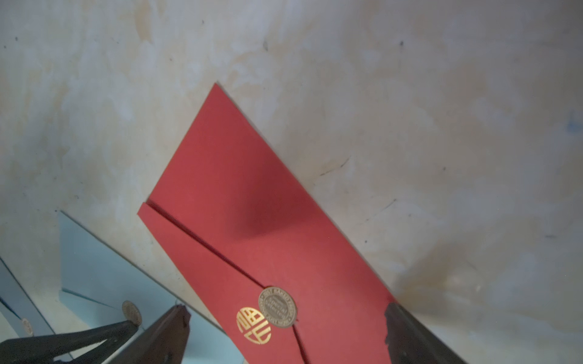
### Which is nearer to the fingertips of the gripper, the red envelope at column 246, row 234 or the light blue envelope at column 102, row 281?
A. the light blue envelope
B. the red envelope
B

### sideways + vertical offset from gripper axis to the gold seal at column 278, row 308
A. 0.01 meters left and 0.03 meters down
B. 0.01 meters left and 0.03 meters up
A

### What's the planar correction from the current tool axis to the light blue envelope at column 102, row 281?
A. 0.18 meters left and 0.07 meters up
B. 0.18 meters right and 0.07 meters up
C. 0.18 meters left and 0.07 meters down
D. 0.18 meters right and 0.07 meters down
C

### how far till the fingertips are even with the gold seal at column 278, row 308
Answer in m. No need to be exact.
0.02 meters

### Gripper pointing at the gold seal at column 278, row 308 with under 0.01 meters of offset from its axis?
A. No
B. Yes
A

